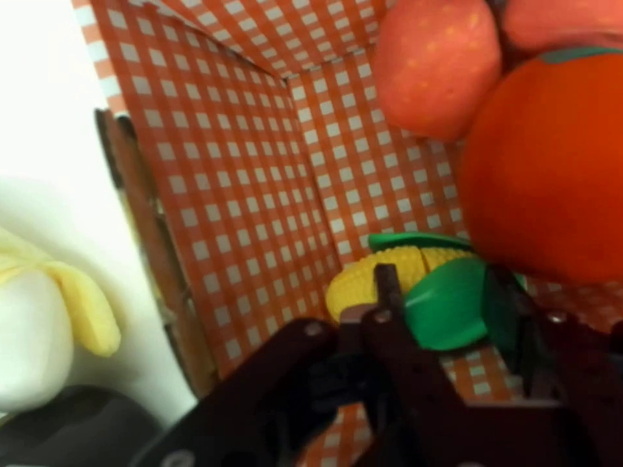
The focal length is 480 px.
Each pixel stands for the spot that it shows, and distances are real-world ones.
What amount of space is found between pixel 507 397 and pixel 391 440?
8.0cm

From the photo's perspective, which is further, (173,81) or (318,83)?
(318,83)

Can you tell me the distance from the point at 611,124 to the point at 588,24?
0.134 feet

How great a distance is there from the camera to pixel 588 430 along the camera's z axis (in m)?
0.07

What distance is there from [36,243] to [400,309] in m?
0.22

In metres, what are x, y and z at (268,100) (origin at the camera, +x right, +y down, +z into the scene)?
(-0.017, -0.054, 0.197)

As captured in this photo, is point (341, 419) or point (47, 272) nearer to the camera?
point (341, 419)

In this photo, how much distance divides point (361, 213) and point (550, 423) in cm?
13.8

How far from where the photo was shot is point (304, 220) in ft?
0.65

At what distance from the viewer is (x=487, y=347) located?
0.564 ft

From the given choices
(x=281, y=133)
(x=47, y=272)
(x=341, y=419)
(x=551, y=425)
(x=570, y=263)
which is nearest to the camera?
(x=551, y=425)

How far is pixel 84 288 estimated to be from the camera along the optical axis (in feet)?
0.82

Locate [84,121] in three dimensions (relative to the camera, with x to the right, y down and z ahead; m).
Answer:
(-0.117, -0.058, 0.258)

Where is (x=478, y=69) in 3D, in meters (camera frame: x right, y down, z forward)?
(0.057, -0.056, 0.159)

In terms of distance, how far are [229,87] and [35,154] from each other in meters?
0.15

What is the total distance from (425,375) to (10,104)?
0.27 m

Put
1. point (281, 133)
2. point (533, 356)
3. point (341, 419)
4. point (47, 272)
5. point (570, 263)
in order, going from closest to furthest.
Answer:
point (533, 356) → point (570, 263) → point (341, 419) → point (281, 133) → point (47, 272)

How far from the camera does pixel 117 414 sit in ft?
0.78

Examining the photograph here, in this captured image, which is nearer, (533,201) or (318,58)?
(533,201)

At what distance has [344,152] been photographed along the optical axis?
0.706 feet

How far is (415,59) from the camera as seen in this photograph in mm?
162

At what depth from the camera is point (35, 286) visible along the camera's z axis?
0.772 feet

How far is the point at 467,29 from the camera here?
0.15 m
